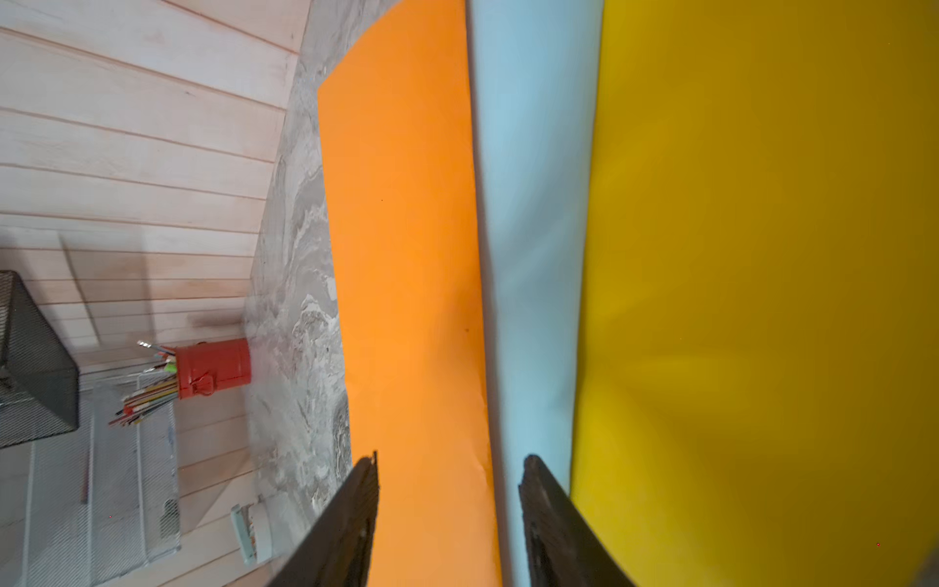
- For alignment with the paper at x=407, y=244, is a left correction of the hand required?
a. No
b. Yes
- b.
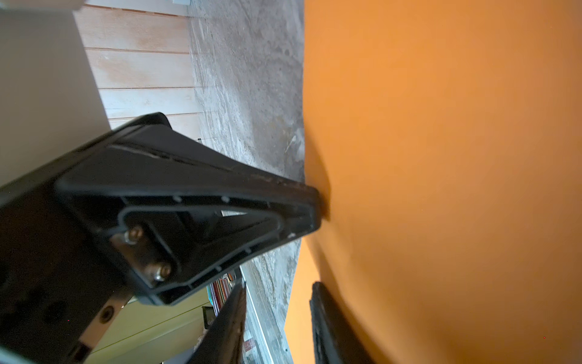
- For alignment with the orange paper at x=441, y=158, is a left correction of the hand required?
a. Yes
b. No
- b.
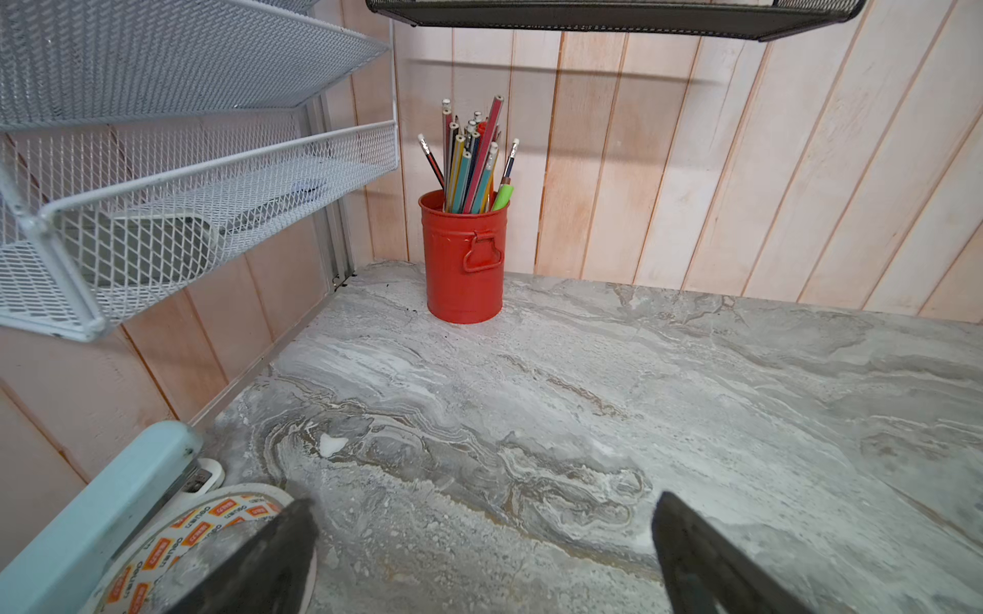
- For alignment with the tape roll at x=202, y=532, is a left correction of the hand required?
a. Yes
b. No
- a.
